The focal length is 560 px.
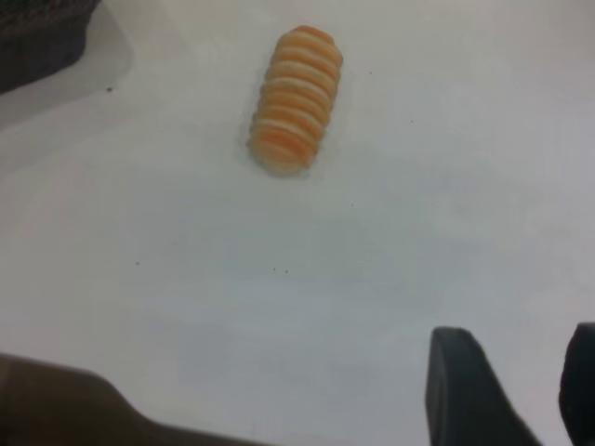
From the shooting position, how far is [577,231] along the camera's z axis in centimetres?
48.7

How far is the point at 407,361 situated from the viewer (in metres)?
0.427

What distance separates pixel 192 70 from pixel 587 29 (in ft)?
1.331

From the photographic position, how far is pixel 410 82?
1.779 ft

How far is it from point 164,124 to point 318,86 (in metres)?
0.139

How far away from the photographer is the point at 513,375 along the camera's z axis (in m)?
0.429

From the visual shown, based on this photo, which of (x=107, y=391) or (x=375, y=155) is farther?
(x=375, y=155)

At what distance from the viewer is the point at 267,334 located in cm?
42.7

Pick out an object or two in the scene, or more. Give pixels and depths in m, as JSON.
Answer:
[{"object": "bread", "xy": [296, 100], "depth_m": 0.466}]

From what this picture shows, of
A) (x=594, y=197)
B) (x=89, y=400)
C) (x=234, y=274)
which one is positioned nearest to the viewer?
(x=89, y=400)

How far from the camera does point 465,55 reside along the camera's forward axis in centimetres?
56.2

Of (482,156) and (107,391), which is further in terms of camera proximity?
(482,156)

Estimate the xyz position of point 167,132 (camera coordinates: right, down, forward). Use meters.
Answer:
(-0.109, -0.084, 0.496)

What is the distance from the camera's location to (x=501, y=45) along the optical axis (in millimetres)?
570

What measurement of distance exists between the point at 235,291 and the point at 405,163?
19.0cm

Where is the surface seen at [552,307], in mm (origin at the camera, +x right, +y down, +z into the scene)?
(207, 64, 455)

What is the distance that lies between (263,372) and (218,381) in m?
0.033

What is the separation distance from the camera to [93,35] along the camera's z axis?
533 millimetres
